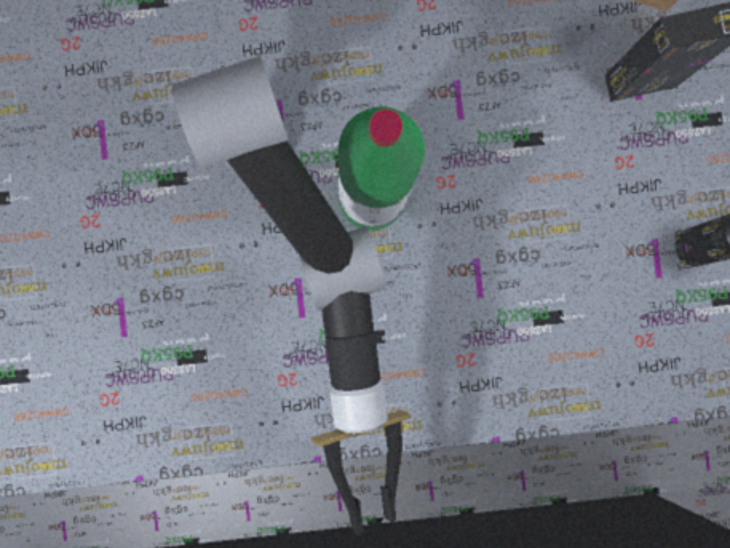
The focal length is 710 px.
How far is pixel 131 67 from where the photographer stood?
974 mm

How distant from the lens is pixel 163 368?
935mm

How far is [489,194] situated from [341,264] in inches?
12.55

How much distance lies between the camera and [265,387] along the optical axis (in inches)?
36.87

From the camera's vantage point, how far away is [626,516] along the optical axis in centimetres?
139.3

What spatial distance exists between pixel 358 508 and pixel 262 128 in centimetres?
44.2

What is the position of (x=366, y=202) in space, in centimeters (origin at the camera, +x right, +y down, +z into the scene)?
(0.1, -7.7, 78.4)

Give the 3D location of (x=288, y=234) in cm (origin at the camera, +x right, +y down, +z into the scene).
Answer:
(-7.5, -3.8, 69.8)

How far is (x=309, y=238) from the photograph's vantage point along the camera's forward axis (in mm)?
700

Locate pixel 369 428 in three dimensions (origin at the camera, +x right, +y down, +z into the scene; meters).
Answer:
(0.005, 0.170, 0.769)

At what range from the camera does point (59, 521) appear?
151.1cm

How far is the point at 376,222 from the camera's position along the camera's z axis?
902 mm

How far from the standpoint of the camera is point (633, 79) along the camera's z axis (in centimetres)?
91.4

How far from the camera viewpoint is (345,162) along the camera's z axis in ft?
2.374
